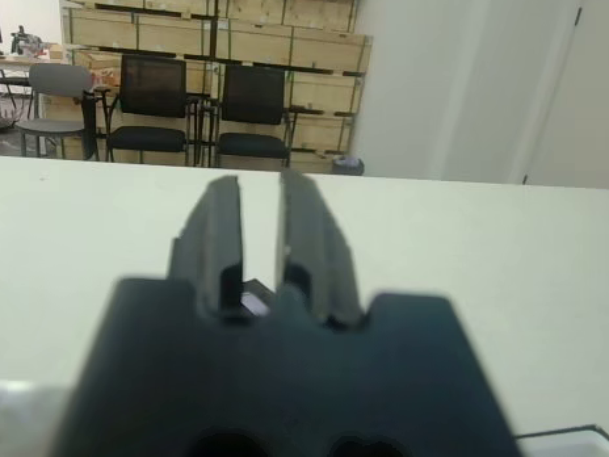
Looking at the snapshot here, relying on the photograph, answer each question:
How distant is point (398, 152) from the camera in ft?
9.687

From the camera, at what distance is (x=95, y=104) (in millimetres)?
1947

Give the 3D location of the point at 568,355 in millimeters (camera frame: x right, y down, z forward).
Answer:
(197, 95, 317)

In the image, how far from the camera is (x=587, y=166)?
8.388 feet

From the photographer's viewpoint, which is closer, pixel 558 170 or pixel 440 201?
pixel 440 201

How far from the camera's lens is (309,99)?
2690mm

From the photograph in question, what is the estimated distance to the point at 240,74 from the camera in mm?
2306

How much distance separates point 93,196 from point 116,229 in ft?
0.341

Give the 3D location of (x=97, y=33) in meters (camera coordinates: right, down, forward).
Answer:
(-1.375, -1.305, 2.402)

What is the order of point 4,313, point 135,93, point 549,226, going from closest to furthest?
point 4,313
point 549,226
point 135,93

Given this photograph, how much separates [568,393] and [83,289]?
354 millimetres

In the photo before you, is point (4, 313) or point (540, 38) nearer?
point (4, 313)

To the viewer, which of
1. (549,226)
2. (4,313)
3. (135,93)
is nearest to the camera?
(4,313)

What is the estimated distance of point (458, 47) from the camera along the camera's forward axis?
2.719 meters

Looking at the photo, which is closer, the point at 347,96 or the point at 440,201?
the point at 440,201

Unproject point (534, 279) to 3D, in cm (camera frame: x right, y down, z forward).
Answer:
(23.2, 5.1, 42.6)

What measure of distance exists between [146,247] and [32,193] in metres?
0.201

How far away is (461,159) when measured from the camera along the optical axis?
3.009 meters

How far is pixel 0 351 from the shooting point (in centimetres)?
22.4

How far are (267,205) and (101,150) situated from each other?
86.14 inches

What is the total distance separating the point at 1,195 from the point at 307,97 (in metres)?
2.450

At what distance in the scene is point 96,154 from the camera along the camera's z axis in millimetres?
2131

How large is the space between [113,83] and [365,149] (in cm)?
179.4
